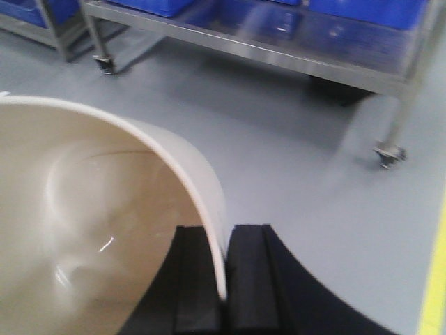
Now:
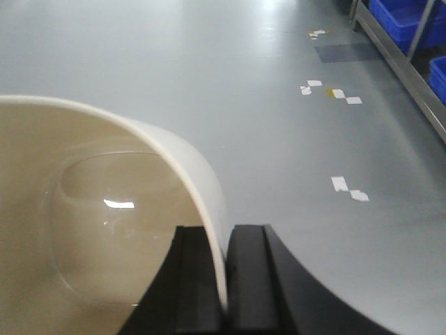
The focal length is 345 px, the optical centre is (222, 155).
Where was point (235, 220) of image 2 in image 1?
[234, 220]
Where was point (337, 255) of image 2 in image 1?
[338, 255]
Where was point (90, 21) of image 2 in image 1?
hidden
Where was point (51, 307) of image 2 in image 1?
[26, 304]
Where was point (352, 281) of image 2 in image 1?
[353, 282]
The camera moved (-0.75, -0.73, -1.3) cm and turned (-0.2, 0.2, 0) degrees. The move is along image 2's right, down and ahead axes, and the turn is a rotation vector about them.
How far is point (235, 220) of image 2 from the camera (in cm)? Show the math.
Match in image 1: (234, 220)
Lens distortion: small
Without the rotation = (234, 220) rotated by (0.2, -0.2, 0) degrees = (233, 219)
Shift in x = 233 - 235 = -2 px, too small to triangulate
Depth by eye ≈ 124.4 cm
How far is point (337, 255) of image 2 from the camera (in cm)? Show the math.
Match in image 1: (338, 255)
Lens distortion: small
Without the rotation = (338, 255) rotated by (0.2, -0.2, 0) degrees = (337, 254)
Shift in y = 254 - 255 = -1 px, too small to triangulate
Depth by eye ≈ 112.9 cm
